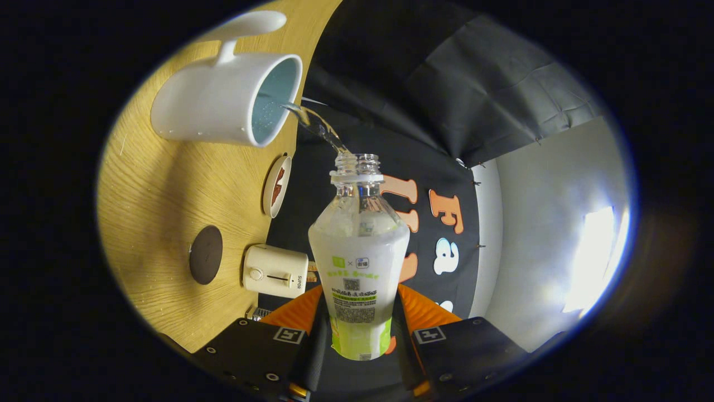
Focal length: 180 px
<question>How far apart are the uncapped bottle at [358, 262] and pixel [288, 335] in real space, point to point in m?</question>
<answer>I get 0.055 meters.</answer>
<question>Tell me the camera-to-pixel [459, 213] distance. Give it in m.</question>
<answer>Estimated at 1.138 meters.</answer>
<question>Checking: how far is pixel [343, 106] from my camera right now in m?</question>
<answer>I'd say 0.935 meters.</answer>
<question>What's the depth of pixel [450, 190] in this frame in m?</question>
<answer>Estimated at 1.179 meters.</answer>
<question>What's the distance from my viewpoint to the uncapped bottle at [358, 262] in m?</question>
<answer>0.081 meters or so.</answer>
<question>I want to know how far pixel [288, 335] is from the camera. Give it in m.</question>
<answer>It's about 0.059 meters away.</answer>
